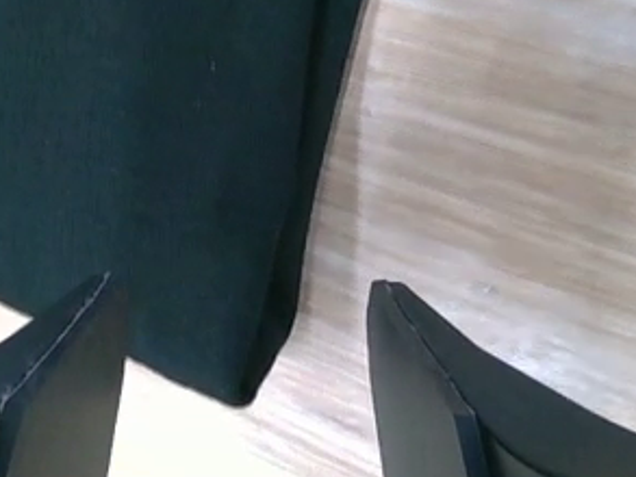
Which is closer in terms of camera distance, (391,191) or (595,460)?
(595,460)

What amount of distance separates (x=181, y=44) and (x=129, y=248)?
0.049 m

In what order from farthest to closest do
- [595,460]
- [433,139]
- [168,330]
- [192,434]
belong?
[192,434] → [168,330] → [433,139] → [595,460]

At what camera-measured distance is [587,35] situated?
0.159 m

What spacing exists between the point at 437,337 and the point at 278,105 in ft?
0.273

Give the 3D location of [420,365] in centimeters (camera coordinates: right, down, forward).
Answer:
(1.2, 1.5, 10.4)

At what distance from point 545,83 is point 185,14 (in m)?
0.077

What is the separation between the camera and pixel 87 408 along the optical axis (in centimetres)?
11.4

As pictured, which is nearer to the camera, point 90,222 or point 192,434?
point 90,222

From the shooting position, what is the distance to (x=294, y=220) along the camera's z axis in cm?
19.0

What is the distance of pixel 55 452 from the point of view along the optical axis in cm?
9.7

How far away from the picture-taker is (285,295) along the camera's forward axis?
0.642ft

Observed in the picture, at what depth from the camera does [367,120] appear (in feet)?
0.592

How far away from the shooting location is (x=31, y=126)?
0.201m

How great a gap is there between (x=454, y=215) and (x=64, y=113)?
0.307ft

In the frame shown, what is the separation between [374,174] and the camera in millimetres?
183

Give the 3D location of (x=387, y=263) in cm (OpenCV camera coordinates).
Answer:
(1.5, 0.5, 18.7)

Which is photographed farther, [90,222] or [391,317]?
[90,222]

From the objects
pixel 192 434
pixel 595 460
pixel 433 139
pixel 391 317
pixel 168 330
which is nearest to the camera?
pixel 595 460

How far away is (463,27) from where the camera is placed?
0.549ft

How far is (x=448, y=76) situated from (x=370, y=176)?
27 mm

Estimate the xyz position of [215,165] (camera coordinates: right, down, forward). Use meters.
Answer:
(-0.023, -0.016, 0.189)

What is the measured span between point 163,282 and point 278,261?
2.8 cm
